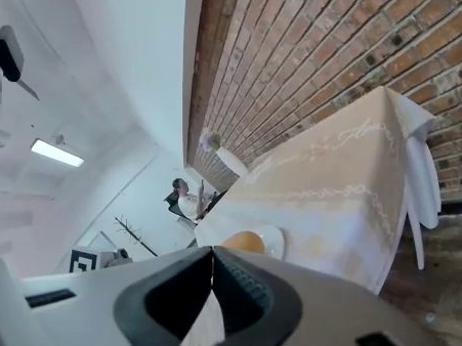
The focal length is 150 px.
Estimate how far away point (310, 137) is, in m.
0.458
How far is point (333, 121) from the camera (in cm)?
38.5
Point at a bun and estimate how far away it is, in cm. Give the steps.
Position in the image: (243, 242)
Endpoints: (227, 239), (264, 243)
Apparent size = √((264 - 227)² + (243 - 239)²) = 37 px
Physical size ≈ 5.9 cm
Distance from the camera = focal length · physical size / apparent size = 150 · 5.9 / 37 = 23.9 cm
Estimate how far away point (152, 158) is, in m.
3.684
